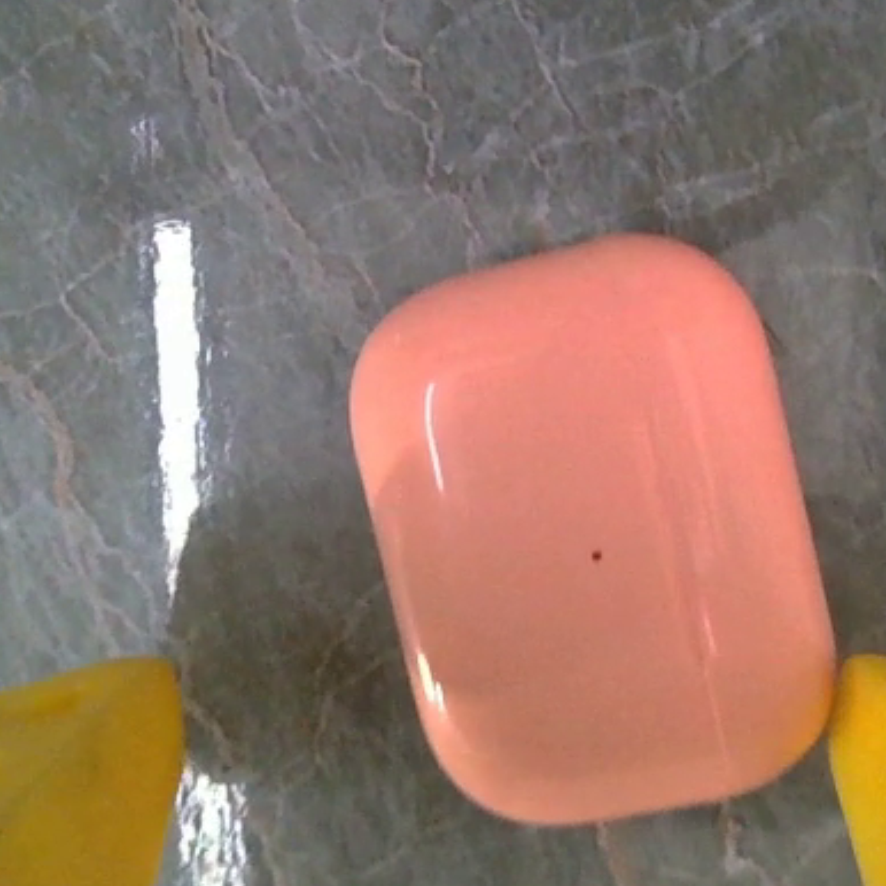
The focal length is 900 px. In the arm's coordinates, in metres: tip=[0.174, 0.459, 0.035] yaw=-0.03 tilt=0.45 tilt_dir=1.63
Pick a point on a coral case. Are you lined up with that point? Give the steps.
Coral case: pixel (591, 519)
Where the gripper would land: (506, 699)
Offset right in the picture ≈ 0.008 m
Offset up in the picture ≈ 0.019 m
Picture right, in the arm's axes = (cos(yaw), sin(yaw)) = (cos(-0.03), sin(-0.03)) = (1.000, -0.030)
Picture up, in the arm's axes = (-sin(yaw), cos(yaw)) = (0.030, 1.000)
Move = offset right × picture right + offset up × picture up = 0.008 × (1.000, -0.030) + 0.019 × (0.030, 1.000) = (0.009, 0.019) m
New position = tip + move = (0.174, 0.459) + (0.009, 0.019) = (0.183, 0.478) m
Distance to move = √(0.009² + 0.019²) = 0.021 m
Lined up (within 0.02 m)? 0.021 ≥ 0.02, so no
